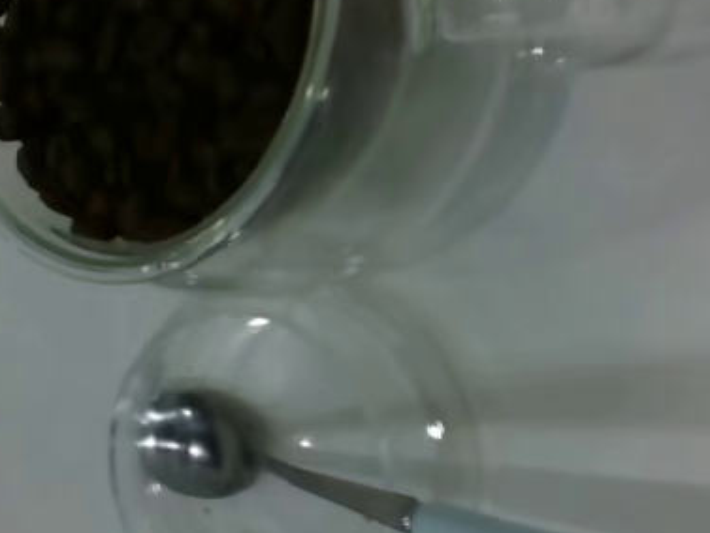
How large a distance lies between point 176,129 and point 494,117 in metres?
0.073

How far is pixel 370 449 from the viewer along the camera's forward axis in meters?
0.256

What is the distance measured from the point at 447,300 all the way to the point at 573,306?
1.05 inches

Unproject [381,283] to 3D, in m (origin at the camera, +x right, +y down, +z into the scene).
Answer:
(0.006, 0.004, 0.253)

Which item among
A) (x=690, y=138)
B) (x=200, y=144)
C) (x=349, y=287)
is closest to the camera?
(x=200, y=144)

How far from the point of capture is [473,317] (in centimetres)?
24.3

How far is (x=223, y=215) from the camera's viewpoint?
175 mm

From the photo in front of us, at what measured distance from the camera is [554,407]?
0.235 m

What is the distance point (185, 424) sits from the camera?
27.6cm

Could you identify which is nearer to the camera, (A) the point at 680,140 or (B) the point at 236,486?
(A) the point at 680,140

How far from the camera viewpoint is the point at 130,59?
0.199 m

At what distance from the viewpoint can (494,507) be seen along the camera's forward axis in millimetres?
242

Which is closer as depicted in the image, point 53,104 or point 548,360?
point 53,104

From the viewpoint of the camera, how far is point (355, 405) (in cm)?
25.7

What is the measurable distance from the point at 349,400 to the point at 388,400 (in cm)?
1.0

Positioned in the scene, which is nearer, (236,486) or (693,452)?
(693,452)

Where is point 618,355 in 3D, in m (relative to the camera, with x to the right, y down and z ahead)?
(0.051, 0.017, 0.229)

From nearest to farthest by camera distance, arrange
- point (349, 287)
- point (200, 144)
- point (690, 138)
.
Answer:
1. point (200, 144)
2. point (690, 138)
3. point (349, 287)

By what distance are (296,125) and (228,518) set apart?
13.8 cm

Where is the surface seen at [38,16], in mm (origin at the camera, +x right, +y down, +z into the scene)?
(-56, -45, 204)

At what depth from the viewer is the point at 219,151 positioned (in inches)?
7.45

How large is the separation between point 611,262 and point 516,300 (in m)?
0.020

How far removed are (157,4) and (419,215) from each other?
0.076 meters
